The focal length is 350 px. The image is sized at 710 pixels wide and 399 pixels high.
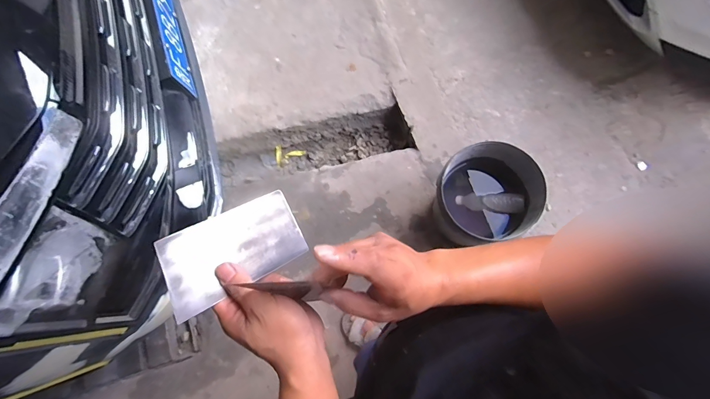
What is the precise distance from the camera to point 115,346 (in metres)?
0.918

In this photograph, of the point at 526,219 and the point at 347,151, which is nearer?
the point at 526,219

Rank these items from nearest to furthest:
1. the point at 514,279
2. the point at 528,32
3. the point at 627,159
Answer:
1. the point at 514,279
2. the point at 627,159
3. the point at 528,32

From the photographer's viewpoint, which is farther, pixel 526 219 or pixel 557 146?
pixel 557 146

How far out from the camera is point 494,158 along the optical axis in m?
1.135

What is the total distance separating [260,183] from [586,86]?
5.164 ft

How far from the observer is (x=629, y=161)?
5.031 feet

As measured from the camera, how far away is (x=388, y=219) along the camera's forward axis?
139.8 centimetres

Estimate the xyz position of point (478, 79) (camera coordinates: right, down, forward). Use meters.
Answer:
(0.543, -0.528, 1.521)

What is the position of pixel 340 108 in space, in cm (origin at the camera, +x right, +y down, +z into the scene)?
(-6.5, -39.8, 150.9)

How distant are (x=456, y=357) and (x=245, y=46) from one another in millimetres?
1705

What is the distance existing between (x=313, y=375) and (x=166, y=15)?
1213mm

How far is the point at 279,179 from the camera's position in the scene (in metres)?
1.496

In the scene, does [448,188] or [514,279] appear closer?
[514,279]

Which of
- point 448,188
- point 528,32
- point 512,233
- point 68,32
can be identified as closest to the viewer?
point 68,32

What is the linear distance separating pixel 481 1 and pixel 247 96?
1207mm

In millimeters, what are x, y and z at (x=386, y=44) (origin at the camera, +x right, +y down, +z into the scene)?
(140, -694, 1545)

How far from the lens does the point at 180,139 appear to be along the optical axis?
994mm

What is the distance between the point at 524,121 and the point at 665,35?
1.710 feet

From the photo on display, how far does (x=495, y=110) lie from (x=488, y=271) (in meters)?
1.342

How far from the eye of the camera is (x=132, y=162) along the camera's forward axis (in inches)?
30.89

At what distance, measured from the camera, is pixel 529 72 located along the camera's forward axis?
5.186 feet

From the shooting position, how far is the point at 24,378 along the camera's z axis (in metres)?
0.746
